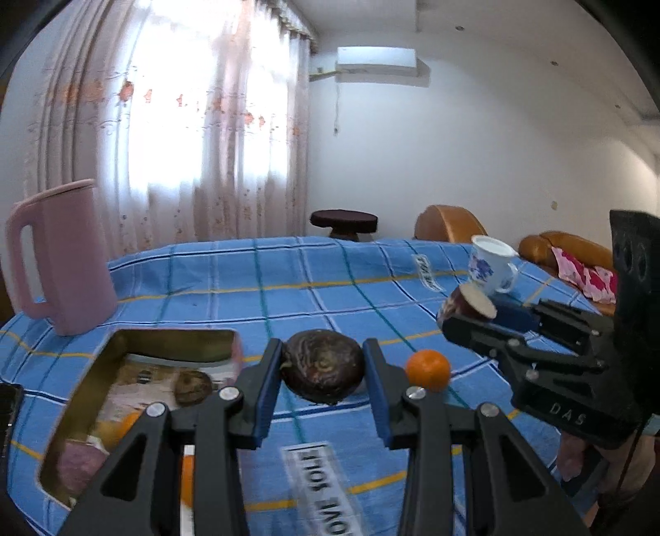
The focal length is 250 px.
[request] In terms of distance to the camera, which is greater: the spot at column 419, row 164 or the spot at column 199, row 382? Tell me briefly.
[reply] That would be the spot at column 419, row 164.
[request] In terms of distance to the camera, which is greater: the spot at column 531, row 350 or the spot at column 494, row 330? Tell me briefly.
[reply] That would be the spot at column 494, row 330.
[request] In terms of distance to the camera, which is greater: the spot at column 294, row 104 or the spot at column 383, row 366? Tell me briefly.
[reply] That would be the spot at column 294, row 104.
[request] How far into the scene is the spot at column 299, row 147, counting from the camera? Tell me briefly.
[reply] I'd say 216.7 cm.
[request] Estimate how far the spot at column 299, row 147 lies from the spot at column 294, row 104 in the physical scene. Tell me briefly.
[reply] About 44.4 cm.
